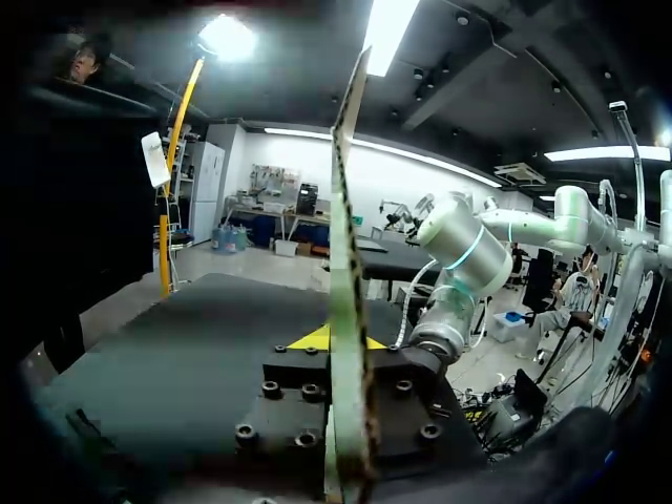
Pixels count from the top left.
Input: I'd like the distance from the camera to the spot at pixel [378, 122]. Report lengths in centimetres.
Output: 427.5 cm
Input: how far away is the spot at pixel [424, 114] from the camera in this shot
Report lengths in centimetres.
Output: 321.6 cm
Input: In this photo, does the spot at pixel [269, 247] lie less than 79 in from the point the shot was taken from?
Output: No
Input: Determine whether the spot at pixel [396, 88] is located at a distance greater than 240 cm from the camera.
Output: Yes
